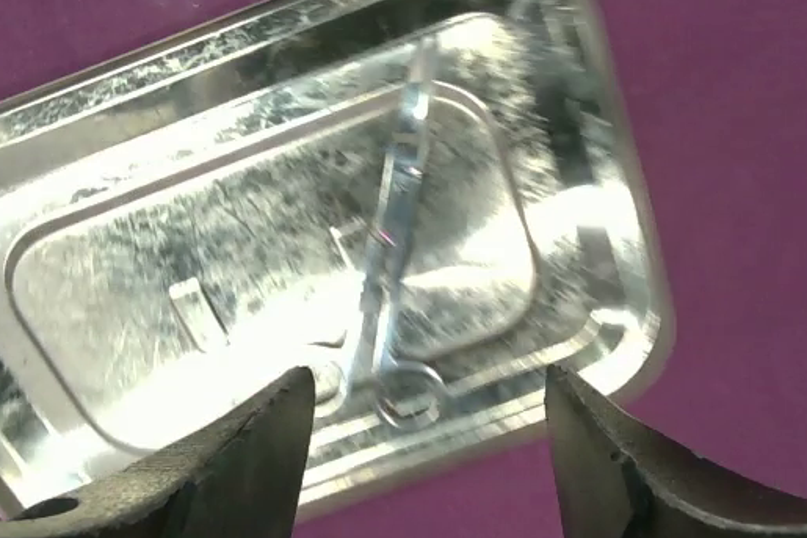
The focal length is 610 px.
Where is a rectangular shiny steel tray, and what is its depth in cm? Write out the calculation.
Location: (163, 210)
Edge pixels: (204, 28), (367, 484)
Span in the image = √((367 − 204)² + (484 − 28)²) = 484 px
Real span ≈ 16.7 cm
Depth = focal length × real span ÷ span in the image = 610 × 16.7 ÷ 484 = 21.0 cm
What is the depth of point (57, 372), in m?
0.210
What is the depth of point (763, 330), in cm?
23.0
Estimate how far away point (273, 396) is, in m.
0.119
